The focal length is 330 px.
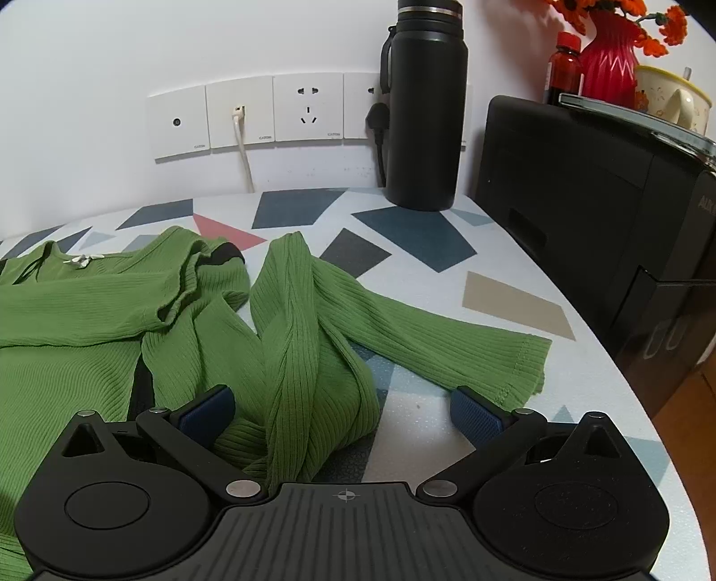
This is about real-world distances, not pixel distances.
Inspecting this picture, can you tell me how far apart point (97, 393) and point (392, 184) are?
0.34 metres

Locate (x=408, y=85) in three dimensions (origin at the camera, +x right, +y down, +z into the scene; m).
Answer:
(0.066, -0.227, 0.278)

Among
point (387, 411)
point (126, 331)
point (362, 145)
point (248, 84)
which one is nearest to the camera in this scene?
point (387, 411)

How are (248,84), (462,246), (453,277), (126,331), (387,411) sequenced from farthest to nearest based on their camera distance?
(248,84)
(462,246)
(453,277)
(126,331)
(387,411)

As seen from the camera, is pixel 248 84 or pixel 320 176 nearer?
pixel 248 84

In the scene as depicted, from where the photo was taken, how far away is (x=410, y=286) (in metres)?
0.23

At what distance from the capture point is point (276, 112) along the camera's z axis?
35.6 centimetres

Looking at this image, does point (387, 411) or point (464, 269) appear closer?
point (387, 411)

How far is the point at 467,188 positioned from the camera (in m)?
0.43

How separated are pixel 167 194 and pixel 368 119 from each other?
0.951ft

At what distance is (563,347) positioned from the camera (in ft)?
0.60

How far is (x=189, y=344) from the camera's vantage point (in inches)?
6.07

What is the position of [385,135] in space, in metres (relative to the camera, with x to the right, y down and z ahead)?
(0.054, -0.217, 0.372)

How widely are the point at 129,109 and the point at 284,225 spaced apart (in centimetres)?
29.7

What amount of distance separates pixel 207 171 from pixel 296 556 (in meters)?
0.45

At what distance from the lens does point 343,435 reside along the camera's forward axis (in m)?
0.12

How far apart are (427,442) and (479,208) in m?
0.32

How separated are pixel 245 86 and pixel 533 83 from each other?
39.2cm

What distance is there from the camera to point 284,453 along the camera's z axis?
0.338ft

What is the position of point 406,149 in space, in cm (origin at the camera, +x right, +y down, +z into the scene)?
(6.7, -17.0, 32.2)

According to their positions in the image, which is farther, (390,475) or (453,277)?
(453,277)

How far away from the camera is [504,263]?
0.869 feet

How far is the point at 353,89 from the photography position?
1.133 feet
